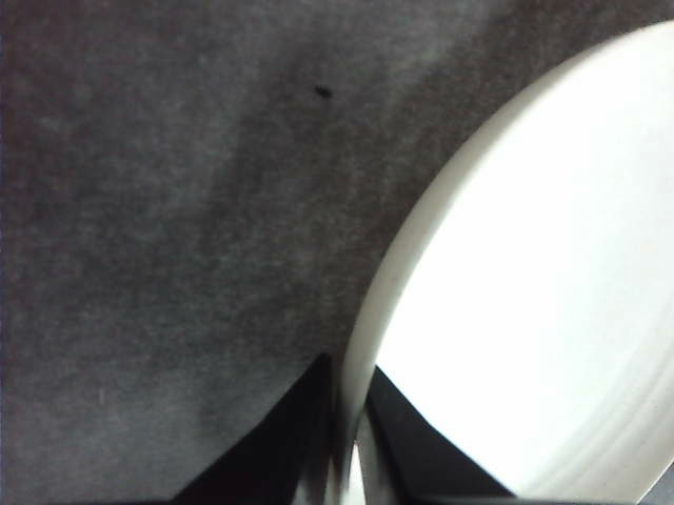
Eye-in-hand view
Operator: Let me know the depth of the white plate located at <548, 295>. A rough figure will do.
Robot: 159 mm
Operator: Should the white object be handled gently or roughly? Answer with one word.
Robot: Gently
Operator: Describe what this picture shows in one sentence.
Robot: A close-up view shows the dark jaws of a gripper at the rim of a white, round dish, above a dark grey, mottled surface with a small black speck on it.
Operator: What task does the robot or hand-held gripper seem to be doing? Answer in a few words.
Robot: Gripping a dish by its rim
Operator: How big is the depth gap between pixel <429, 286> and pixel <219, 229>? A rough figure will do.
Robot: 25 mm
